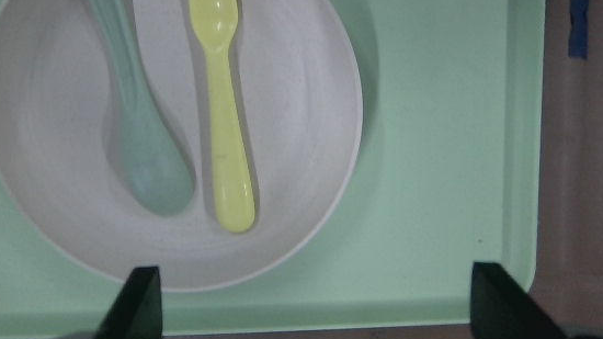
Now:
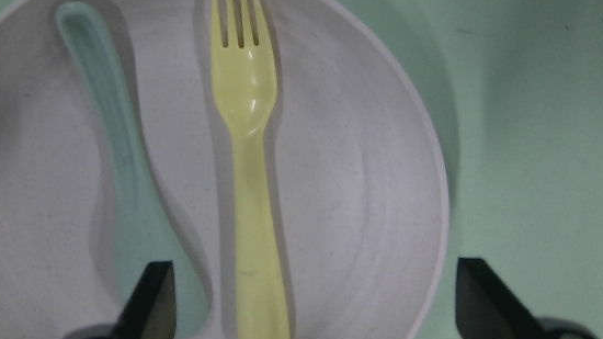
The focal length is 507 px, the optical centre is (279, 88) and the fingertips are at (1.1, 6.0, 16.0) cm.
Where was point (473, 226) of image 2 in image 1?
[392, 122]
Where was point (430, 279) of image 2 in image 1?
[351, 154]
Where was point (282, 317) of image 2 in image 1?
[247, 190]
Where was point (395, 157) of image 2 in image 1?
[327, 67]
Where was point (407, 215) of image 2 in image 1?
[337, 110]
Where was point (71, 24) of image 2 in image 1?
out of view
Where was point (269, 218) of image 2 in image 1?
[235, 116]
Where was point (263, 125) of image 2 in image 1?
[228, 44]
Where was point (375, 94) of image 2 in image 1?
[310, 18]
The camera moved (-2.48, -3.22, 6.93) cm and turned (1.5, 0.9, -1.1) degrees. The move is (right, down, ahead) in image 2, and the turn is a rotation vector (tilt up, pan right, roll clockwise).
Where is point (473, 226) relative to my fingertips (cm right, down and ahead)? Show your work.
Same point in image 1: (392, 122)
Lens distortion: small
Without the rotation = (392, 122) rotated by (-1.5, -0.9, 1.1) degrees = (383, 137)
Parallax in x = 383 - 473 = -90 px
Pixels from centre = 383 - 279 = 104 px
Depth = (focal length · move right - pixels from centre · move ahead) / parallax = (507 · (-2.48) - 104 · 6.93) / (-90) = (-1257.36 - 720.72) / (-90) = -1978.08 / (-90) = 22.0 cm
Right of the camera = (x - centre x) · depth / focal length = (473 - 279) · 22.0 / 507 = 8.4 cm
Down from the camera = (y - centre y) · depth / focal length = (226 - 88) · 22.0 / 507 = 6.0 cm
From the fingertips = (right, down, depth) - fingertips = (8.4, 6.0, 22.0) - (1.1, 6.0, 16.0) = (7.3, 0.0, 6.0) cm
Between the fingers? no
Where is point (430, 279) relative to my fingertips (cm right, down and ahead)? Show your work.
Same point in image 1: (351, 154)
Lens distortion: small
Without the rotation = (351, 154) rotated by (-1.5, -0.9, 1.1) degrees = (342, 169)
Parallax in y = 169 - 279 = -110 px
Pixels from centre = 169 - 88 = 81 px
Depth = (focal length · move down - pixels from centre · move ahead) / parallax = (507 · (-3.22) - 81 · 6.93) / (-110) = (-1632.54 - 561.33) / (-110) = -2193.87 / (-110) = 19.9 cm
Right of the camera = (x - centre x) · depth / focal length = (430 - 279) · 19.9 / 507 = 5.9 cm
Down from the camera = (y - centre y) · depth / focal length = (279 - 88) · 19.9 / 507 = 7.5 cm
From the fingertips = (right, down, depth) - fingertips = (5.9, 7.5, 19.9) - (1.1, 6.0, 16.0) = (4.8, 1.5, 3.9) cm
Between the fingers? no
